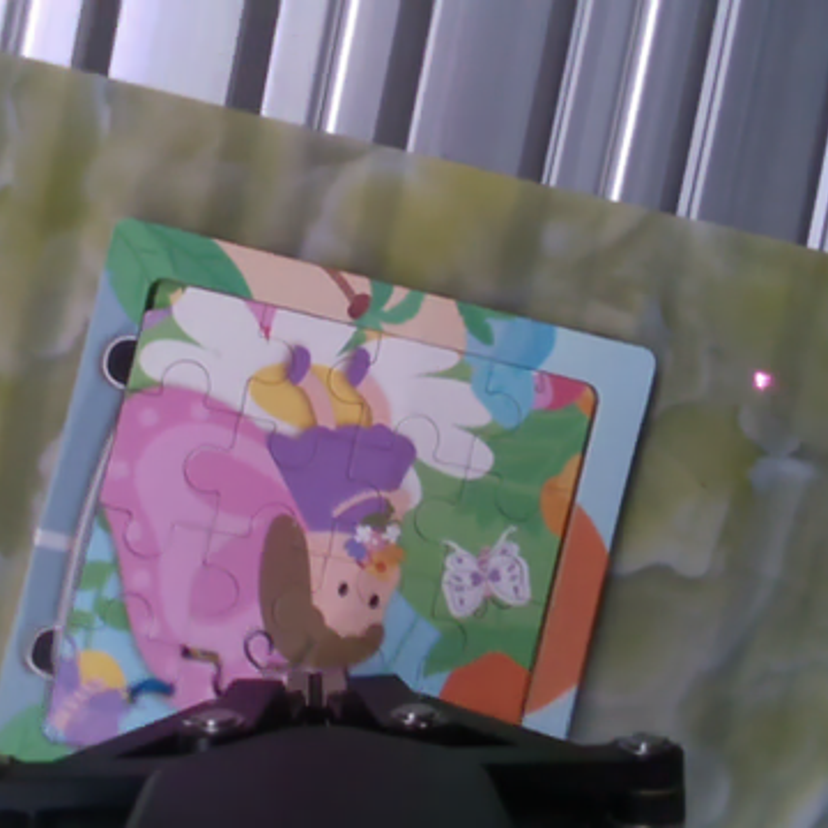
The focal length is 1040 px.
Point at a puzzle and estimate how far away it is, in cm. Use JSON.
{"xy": [346, 461], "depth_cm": 27.6}
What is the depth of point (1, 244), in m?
0.27
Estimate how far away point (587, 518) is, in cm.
28.4
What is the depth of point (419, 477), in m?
0.28
